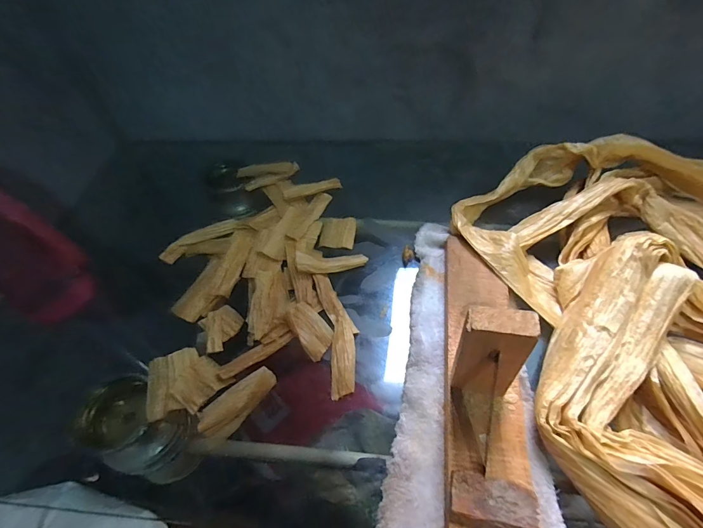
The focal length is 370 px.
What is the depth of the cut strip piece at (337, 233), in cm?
44.8
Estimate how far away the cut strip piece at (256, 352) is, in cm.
35.1
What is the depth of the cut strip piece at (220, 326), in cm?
37.1
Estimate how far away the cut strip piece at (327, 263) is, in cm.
40.4
